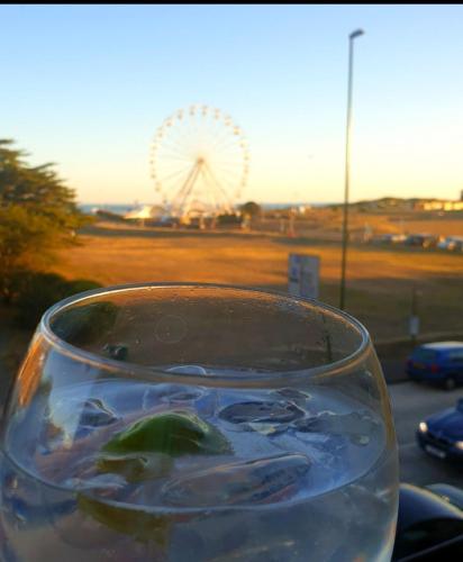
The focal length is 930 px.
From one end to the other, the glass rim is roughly 7 centimeters.
